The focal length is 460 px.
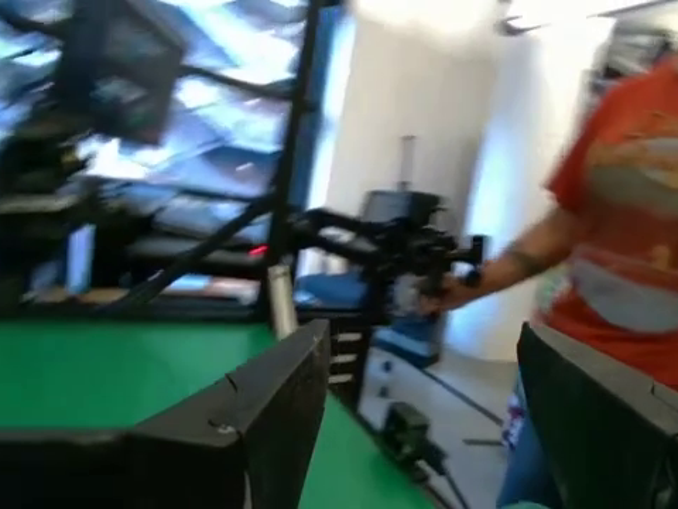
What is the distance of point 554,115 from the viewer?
2817 mm

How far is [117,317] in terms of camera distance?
71.7 cm

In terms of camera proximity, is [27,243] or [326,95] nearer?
[27,243]

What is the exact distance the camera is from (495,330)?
9.813 ft

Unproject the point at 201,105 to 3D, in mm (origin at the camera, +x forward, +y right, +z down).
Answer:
(2943, -844, -926)

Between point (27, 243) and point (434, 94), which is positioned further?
point (434, 94)

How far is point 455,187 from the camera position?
336.2 centimetres

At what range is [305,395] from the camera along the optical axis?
68 mm

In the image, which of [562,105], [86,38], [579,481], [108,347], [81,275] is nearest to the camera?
[579,481]

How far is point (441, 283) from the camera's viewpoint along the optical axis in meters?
0.730

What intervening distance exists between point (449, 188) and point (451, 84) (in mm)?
739

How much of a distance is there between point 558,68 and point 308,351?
128.01 inches

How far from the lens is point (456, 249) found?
2.409 ft

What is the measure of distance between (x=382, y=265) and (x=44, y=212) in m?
0.515

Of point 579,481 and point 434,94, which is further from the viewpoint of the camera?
point 434,94

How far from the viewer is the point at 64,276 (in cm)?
69.6

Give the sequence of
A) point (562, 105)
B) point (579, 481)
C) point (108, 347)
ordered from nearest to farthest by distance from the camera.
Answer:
point (579, 481) < point (108, 347) < point (562, 105)

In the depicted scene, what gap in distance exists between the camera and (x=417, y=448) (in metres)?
0.425

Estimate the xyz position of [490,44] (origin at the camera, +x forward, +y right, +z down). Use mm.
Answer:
(3163, 1085, -1497)

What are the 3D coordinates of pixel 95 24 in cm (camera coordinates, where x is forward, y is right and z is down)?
(95.4, -47.7, -45.3)

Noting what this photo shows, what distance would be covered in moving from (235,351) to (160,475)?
0.659 meters

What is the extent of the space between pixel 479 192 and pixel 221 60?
6.132ft

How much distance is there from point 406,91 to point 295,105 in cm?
253.9
